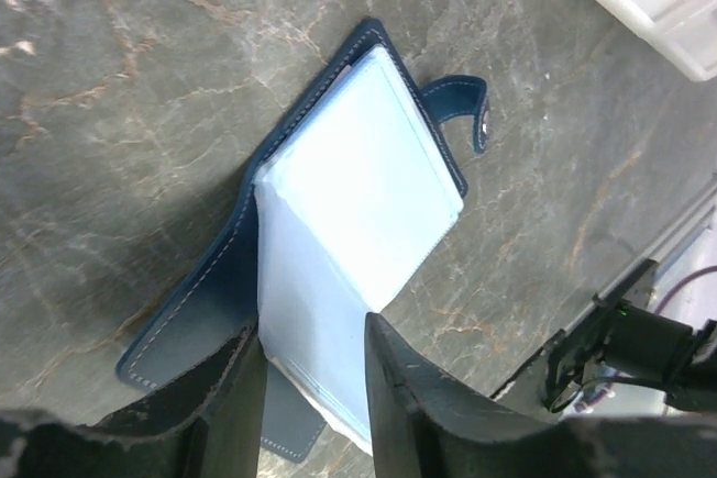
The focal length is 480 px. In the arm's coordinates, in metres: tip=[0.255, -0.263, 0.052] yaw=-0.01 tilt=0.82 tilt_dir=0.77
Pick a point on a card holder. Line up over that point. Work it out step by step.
Card holder: at (357, 181)
Where the gripper would land: (286, 307)
Error right in the picture ≈ 0.047 m
Error up in the picture ≈ 0.035 m
Picture right, in the arm's axes = (cos(yaw), sin(yaw)) = (cos(-0.01), sin(-0.01)) = (1.000, -0.010)
Picture up, in the arm's axes = (-sin(yaw), cos(yaw)) = (0.010, 1.000)
Move = error right × picture right + error up × picture up = 0.047 × (1.000, -0.010) + 0.035 × (0.010, 1.000) = (0.047, 0.035) m
Target = tip + move = (0.255, -0.263) + (0.047, 0.035) = (0.302, -0.228) m
Distance to move = √(0.047² + 0.035²) = 0.059 m
Lined up before the move (within 0.02 m)? 0.059 ≥ 0.02, so no
